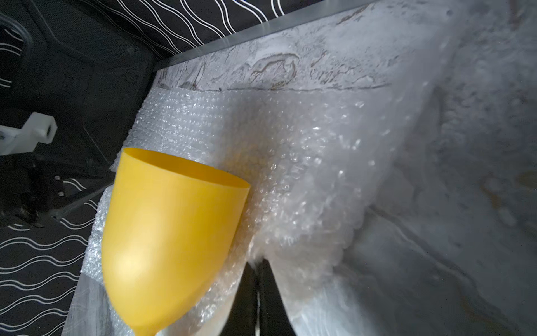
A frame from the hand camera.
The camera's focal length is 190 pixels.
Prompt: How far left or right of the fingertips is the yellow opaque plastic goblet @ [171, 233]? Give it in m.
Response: left by 0.048 m

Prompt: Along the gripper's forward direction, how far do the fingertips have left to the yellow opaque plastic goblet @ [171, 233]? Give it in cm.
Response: 1.0 cm

